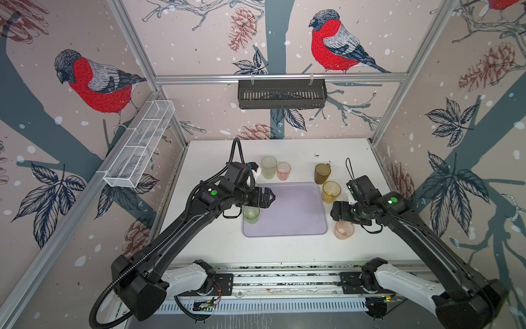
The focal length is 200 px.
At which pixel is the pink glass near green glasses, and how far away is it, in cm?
(283, 169), 105.7 cm
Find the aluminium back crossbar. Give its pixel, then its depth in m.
(242, 78), 0.938 m
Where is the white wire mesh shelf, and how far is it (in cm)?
(123, 172), 70.3 cm
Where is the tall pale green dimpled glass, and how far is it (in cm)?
(268, 163), 98.6 cm
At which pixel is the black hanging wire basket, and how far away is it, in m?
(253, 94), 0.952 m
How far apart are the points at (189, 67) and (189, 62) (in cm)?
2.1
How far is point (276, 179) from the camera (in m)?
1.04
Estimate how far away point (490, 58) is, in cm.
58.7
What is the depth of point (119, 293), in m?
0.41
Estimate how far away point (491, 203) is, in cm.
59.3
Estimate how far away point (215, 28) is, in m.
0.81
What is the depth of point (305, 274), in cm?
77.5
